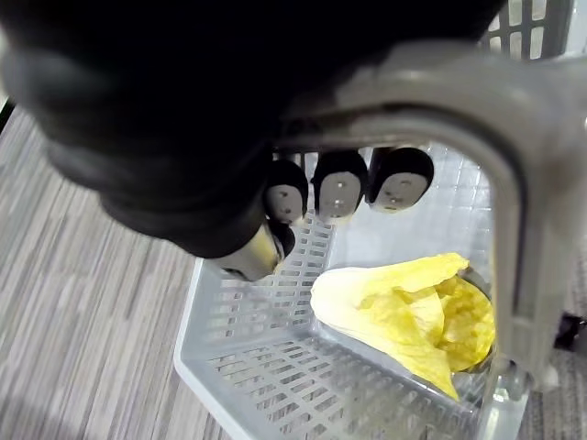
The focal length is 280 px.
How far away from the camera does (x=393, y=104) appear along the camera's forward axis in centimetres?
5.3

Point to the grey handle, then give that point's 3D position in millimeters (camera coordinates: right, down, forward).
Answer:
(500, 183), at (42, -9, 54)

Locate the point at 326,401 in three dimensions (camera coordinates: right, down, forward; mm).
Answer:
(39, 163, 264)

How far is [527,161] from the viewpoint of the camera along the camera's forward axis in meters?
0.048

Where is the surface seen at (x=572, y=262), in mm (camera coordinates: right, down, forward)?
(64, 7, 61)

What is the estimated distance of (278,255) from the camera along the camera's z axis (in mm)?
110

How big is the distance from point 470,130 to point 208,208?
56 millimetres

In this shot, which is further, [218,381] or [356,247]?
[356,247]

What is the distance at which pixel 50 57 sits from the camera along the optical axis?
4.0 cm

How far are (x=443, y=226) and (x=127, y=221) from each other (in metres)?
0.337

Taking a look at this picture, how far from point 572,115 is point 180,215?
77 mm

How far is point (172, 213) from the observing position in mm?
66

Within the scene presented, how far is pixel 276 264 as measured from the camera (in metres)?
0.112

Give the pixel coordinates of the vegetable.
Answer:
[413, 313]

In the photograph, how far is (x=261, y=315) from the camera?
0.346 m

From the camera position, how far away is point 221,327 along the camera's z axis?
1.033 ft

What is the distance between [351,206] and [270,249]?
0.034m

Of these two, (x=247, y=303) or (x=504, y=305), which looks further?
(x=247, y=303)

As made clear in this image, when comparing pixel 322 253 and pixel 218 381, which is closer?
pixel 218 381
